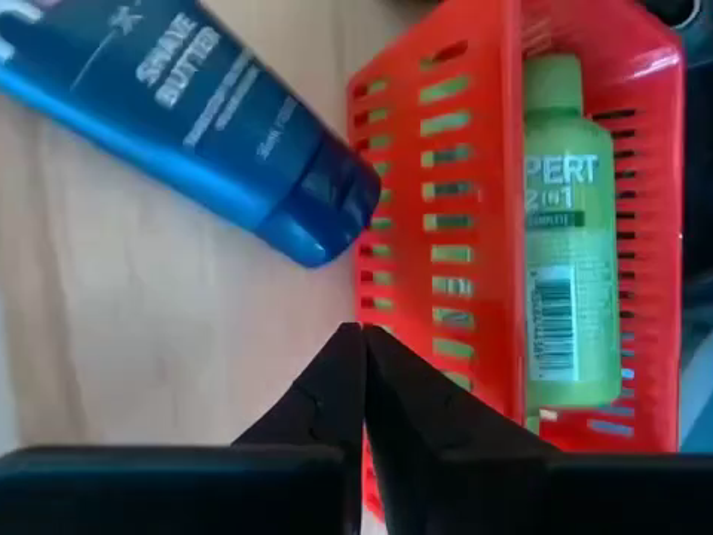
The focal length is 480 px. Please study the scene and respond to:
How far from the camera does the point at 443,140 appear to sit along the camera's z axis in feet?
0.356

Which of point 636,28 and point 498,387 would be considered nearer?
point 498,387

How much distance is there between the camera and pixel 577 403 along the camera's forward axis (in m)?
0.139

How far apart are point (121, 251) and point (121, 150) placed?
2.2 cm

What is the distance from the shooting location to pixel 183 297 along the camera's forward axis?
0.348 feet

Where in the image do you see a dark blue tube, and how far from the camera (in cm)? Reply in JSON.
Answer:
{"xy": [180, 121], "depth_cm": 8.4}

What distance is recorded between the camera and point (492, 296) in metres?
0.100

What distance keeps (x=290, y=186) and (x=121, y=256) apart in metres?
0.038

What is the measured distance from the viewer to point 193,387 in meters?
0.108

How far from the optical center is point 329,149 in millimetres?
100

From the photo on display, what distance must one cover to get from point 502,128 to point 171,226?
0.235 ft

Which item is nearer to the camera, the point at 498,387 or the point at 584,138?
the point at 498,387

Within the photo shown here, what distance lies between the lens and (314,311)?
5.23 inches

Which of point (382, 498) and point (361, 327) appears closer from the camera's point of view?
point (382, 498)

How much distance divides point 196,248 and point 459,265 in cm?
5.9

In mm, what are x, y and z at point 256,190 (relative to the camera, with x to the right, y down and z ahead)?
(-19, -15, 91)

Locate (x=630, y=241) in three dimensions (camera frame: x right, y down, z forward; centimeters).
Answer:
(9.6, -0.9, 17.6)

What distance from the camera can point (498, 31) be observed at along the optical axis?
0.309ft
